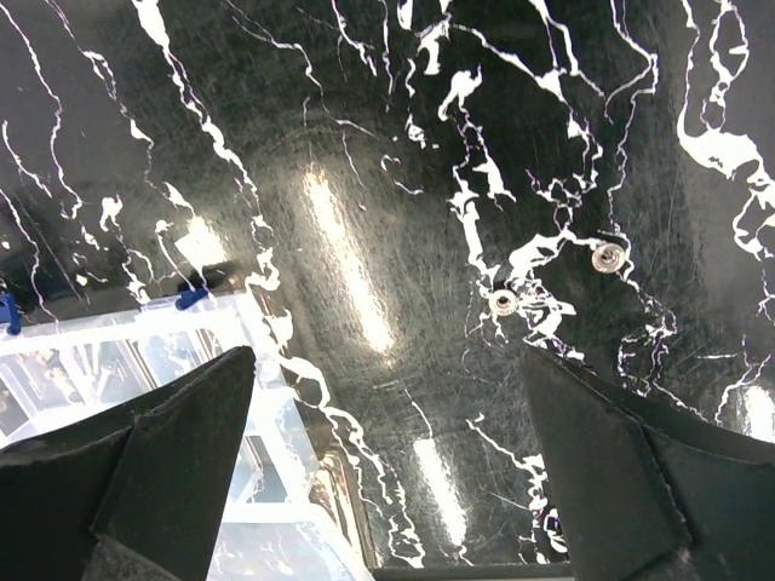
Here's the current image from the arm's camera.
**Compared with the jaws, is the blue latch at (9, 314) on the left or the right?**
Left, that's it.

